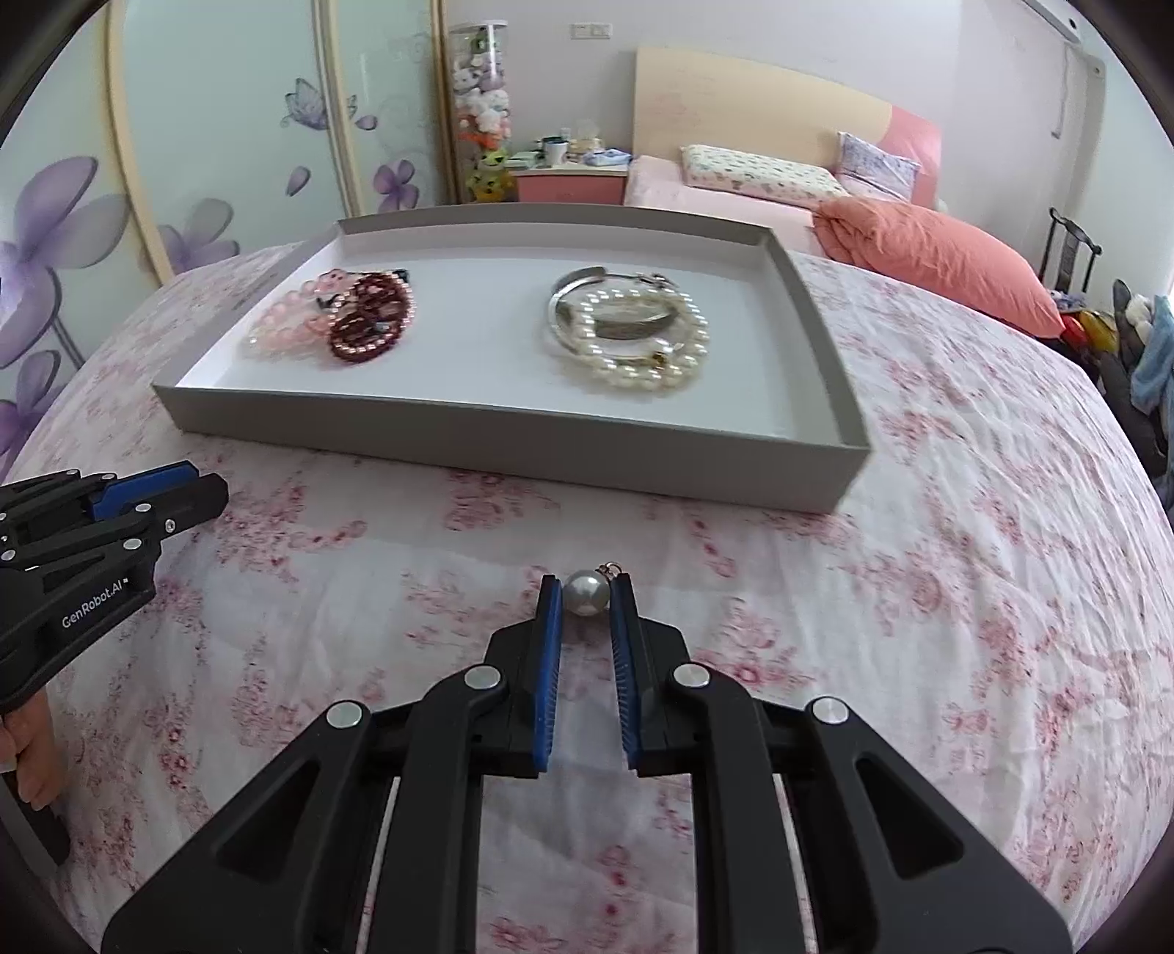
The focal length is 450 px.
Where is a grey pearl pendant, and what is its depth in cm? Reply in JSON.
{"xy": [585, 591], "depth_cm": 11.9}
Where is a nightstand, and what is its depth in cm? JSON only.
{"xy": [572, 180], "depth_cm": 154.4}
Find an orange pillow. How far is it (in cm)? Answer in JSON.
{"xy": [919, 246], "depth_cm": 73.4}
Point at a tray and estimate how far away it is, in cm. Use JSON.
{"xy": [478, 389], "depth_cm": 18.7}
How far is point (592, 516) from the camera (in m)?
0.15
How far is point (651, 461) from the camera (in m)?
0.14
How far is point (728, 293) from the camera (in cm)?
24.4
